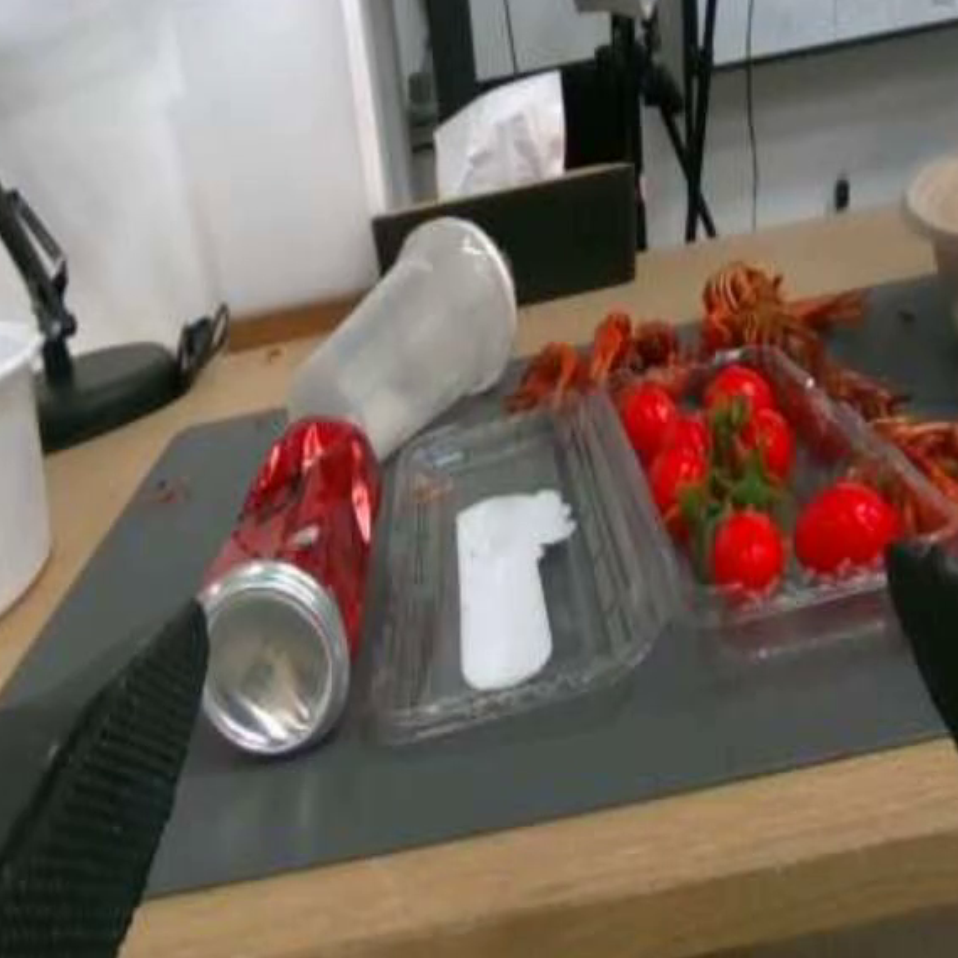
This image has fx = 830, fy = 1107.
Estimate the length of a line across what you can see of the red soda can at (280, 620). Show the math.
Actual size ≈ 13.7 cm
Edges: (262, 753), (308, 419)
Apparent size = √((308 - 262)² + (753 - 419)²) = 337 px
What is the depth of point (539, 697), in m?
0.273
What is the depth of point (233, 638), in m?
0.272
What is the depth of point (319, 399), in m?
0.451
